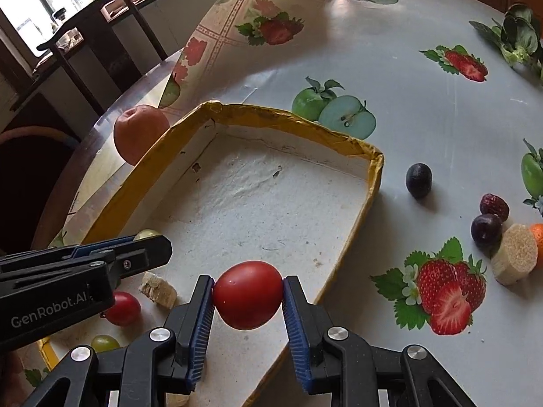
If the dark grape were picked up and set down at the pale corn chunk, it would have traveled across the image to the left.
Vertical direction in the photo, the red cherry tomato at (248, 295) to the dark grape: up.
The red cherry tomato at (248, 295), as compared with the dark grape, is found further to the left in the image.
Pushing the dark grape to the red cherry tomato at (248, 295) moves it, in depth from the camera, closer
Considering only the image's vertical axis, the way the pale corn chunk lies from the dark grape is down.
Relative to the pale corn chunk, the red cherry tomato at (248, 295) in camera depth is closer.
